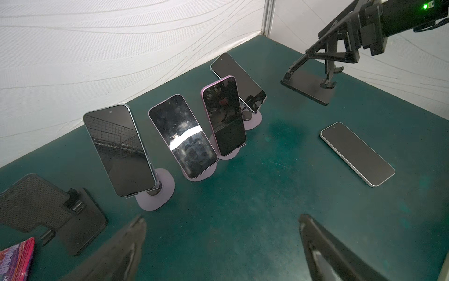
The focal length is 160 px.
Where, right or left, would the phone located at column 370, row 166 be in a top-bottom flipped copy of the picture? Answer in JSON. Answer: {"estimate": "right"}
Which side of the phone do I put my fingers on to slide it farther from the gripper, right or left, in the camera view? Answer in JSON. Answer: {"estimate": "left"}
